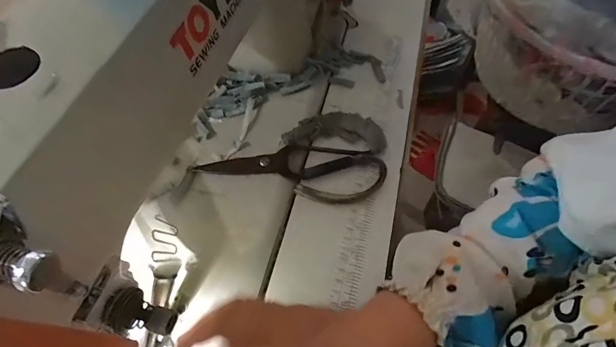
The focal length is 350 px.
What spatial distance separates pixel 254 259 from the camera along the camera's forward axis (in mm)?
325

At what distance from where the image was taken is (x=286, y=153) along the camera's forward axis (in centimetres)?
37.2

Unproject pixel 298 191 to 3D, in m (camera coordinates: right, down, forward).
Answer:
(-0.010, 0.018, 0.352)

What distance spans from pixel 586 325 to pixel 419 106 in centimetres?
112.0

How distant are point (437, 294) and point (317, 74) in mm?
287

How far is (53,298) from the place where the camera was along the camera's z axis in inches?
5.76

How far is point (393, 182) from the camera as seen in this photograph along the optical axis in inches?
14.13

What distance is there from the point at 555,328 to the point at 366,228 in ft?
0.518

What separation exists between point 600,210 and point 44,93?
0.314m

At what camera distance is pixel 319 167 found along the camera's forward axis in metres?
0.363

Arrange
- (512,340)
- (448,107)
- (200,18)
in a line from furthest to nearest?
(448,107)
(512,340)
(200,18)

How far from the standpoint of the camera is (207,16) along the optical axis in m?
0.211

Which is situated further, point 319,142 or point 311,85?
point 311,85

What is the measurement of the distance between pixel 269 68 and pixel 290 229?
0.650 ft

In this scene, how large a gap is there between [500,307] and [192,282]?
25.6 centimetres

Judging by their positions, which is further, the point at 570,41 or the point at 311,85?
the point at 570,41

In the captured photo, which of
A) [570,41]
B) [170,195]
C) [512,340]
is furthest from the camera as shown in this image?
[570,41]

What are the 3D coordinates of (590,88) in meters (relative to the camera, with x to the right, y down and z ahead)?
(0.429, -0.128, 0.533)

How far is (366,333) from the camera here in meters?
0.233

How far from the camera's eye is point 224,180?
0.365 m

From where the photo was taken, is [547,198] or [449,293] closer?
[449,293]

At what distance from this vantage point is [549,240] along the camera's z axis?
268 mm

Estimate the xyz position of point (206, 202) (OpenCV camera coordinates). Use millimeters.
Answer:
(-103, 29, 356)
